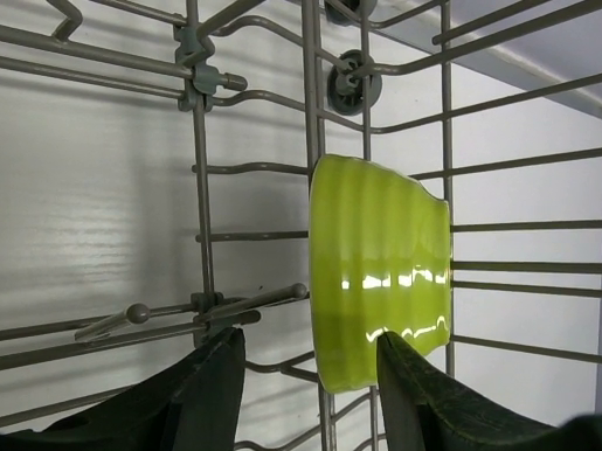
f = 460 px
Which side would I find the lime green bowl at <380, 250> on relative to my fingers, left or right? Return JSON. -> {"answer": "right"}
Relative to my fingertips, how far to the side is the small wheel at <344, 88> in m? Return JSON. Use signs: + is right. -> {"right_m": 0.014}
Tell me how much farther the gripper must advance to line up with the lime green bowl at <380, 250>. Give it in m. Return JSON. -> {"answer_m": 0.032}
